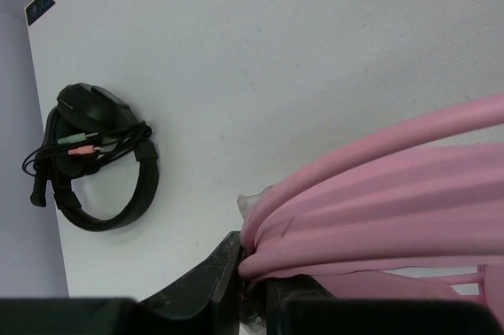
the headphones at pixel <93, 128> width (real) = 15.6 cm
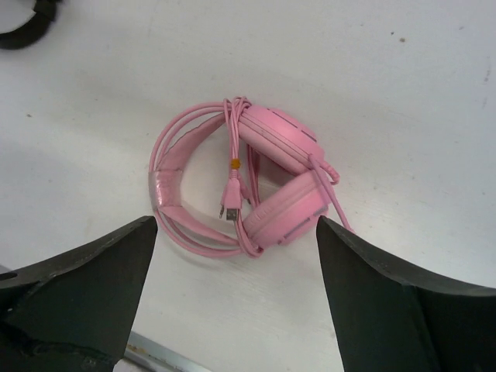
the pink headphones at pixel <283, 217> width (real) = 20.5 cm
